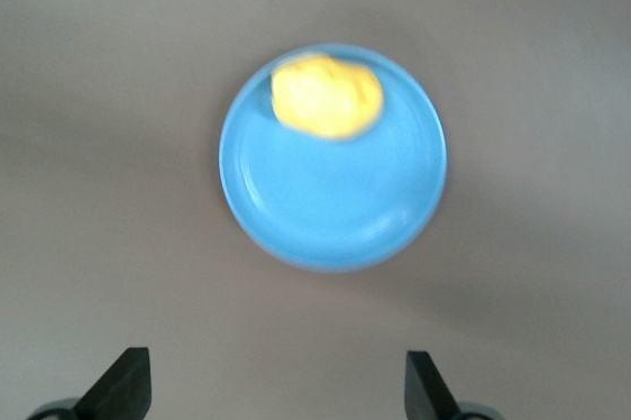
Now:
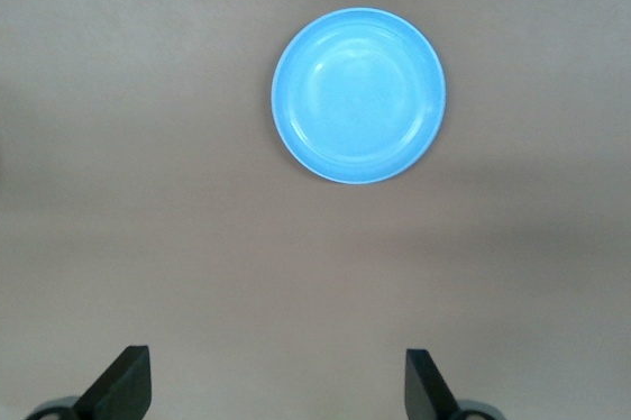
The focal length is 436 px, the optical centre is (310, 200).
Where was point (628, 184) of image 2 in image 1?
[591, 364]
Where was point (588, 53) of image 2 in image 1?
[614, 212]
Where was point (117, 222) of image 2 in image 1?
out of view
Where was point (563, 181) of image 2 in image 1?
[526, 337]
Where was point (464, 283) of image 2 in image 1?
[375, 405]
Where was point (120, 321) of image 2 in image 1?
out of view
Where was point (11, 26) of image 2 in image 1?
out of view
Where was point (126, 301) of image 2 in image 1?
out of view
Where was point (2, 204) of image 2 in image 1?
out of view
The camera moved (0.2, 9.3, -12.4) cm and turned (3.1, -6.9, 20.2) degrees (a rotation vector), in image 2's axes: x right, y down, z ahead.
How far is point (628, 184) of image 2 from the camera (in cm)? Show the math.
Same point in image 1: (591, 364)
Lens distortion: small
With the camera's turn undone = (591, 364) rotated by (-3.1, 6.9, -20.2) degrees = (727, 278)
Parallax in x = 727 - 628 = 99 px
Pixels from centre = 727 - 310 = 417 px
Depth = (focal length · move right - pixels from centre · move ahead) / parallax = (436 · 0.2 - 417 · (-12.4)) / 99 = (87.2 - (-5170.8)) / 99 = 5258 / 99 = 53.1 cm
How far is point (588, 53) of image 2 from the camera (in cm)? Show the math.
Same point in image 1: (614, 212)
Lens distortion: small
With the camera's turn undone = (614, 212) rotated by (-3.1, 6.9, -20.2) degrees = (685, 112)
Parallax in x = 685 - 588 = 97 px
Pixels from centre = 685 - 310 = 375 px
Depth = (focal length · move right - pixels from centre · move ahead) / parallax = (436 · 0.2 - 375 · (-12.4)) / 97 = (87.2 - (-4650)) / 97 = 4737.2 / 97 = 48.8 cm
